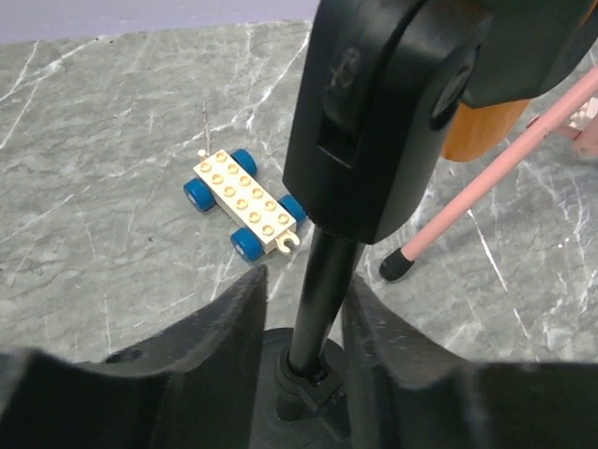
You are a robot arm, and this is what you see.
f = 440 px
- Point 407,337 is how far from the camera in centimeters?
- 8.7 centimeters.
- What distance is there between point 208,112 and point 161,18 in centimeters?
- 14.2 centimeters.
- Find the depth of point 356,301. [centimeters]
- 11.5 centimeters.
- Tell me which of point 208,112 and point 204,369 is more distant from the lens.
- Point 208,112.
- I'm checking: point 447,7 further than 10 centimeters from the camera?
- No.
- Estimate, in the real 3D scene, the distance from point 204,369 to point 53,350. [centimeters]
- 30.5 centimeters.
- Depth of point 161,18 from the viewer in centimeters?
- 49.0 centimeters.
